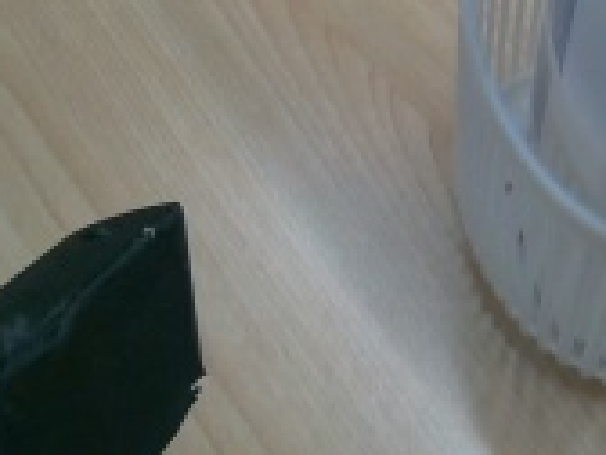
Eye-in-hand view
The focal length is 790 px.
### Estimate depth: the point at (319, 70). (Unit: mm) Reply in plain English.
The point at (319, 70) has a depth from the camera of 288 millimetres.

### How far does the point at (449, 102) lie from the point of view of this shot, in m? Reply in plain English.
The point at (449, 102) appears at a camera distance of 0.272 metres.

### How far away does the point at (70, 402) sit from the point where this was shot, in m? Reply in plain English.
Relative to the camera, the point at (70, 402) sits at a depth of 0.073 metres.

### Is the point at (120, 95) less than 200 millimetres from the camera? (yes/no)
no

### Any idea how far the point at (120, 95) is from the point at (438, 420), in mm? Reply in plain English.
In the real scene, the point at (120, 95) and the point at (438, 420) are separated by 163 millimetres, point to point.

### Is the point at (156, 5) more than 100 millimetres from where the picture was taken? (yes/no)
yes

